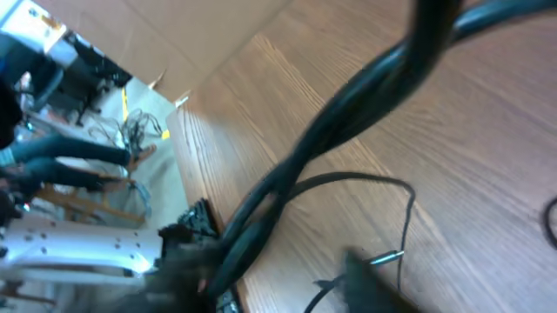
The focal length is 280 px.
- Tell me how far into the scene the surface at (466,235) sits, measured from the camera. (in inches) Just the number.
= 15.9
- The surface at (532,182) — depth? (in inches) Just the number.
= 15.4
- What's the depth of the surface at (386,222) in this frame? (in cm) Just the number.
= 46.7
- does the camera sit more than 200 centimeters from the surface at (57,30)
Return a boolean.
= true
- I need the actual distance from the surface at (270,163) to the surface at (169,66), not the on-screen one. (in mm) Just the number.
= 473
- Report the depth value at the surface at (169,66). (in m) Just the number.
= 0.856
